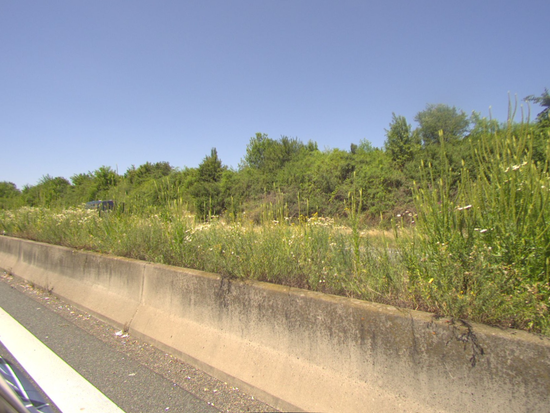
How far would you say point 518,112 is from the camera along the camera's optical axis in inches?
99.3

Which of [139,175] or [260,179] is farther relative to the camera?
[139,175]

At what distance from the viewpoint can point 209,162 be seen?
46675 millimetres

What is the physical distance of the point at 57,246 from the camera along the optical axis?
6758mm

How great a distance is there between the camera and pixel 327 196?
29760 millimetres

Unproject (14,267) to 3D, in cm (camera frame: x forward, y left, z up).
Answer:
(817, 603, -138)

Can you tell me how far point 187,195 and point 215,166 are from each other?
5.74 meters

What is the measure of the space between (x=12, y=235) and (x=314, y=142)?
126ft

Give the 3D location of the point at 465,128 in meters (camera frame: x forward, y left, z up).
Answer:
(28.97, -16.44, 6.55)

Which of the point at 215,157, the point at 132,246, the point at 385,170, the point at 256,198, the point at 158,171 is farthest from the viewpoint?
the point at 158,171

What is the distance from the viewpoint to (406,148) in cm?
2930

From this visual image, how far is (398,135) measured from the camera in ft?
99.1

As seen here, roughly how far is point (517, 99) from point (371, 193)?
2513cm

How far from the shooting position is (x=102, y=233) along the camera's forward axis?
6287 millimetres

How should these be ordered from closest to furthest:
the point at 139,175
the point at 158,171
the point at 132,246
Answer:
the point at 132,246
the point at 158,171
the point at 139,175

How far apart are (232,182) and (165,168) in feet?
56.9

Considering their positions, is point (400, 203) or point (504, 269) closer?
point (504, 269)

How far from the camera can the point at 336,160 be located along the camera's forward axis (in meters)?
32.3

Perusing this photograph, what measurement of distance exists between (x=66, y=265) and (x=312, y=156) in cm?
3381

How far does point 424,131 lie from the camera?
29701mm

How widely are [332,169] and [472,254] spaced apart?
1724 centimetres

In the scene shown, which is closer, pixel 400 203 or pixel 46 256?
pixel 46 256

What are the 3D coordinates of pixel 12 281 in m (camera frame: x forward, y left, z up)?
(7.56, 5.62, -1.56)
